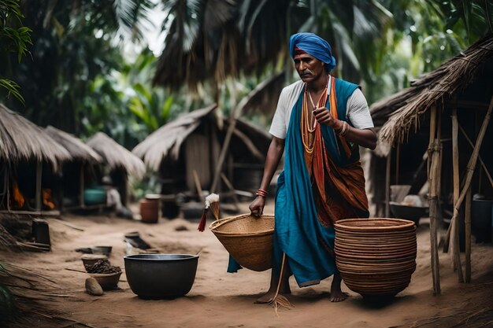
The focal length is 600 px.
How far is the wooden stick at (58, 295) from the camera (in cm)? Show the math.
Endpoints: (42, 294), (76, 296)
Physical size ~ 27.0 cm
Size in the image = sqrt((76 - 42)**2 + (296 - 294)**2) = 34 px
Distance from the camera = focal length * physical size / size in the image = 600 * 27.0 / 34 = 476.5 cm
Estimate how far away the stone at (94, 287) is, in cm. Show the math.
Endpoints: (93, 277), (93, 295)
Physical size ~ 15.5 cm
Size in the image = 295 - 277 = 18 px
Distance from the camera = focal length * physical size / size in the image = 600 * 15.5 / 18 = 516.7 cm
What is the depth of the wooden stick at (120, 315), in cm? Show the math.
Endpoints: (107, 312), (134, 317)
Physical size ~ 19.2 cm
Size in the image = sqrt((134 - 107)**2 + (317 - 312)**2) = 27 px
Distance from the camera = focal length * physical size / size in the image = 600 * 19.2 / 27 = 426.7 cm
